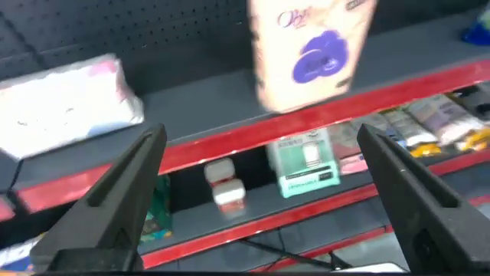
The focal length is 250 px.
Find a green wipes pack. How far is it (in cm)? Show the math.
Location: (302, 159)
Opposite edges: (275, 171), (333, 155)
Size in pixels = √((333 - 275)² + (171 - 155)²) = 60 px
Real size ≈ 17.8 cm
Distance = focal length × real size / size in pixels = 250 × 17.8 / 60 = 74.2 cm
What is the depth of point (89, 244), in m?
0.07
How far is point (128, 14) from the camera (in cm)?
49.4
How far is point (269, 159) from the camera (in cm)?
76.8
